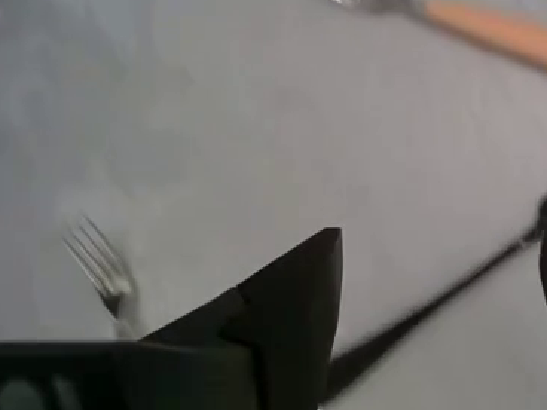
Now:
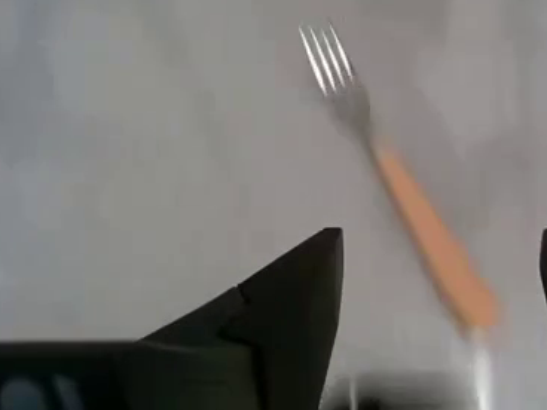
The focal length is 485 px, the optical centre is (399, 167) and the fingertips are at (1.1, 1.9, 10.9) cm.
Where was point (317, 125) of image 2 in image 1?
[355, 29]
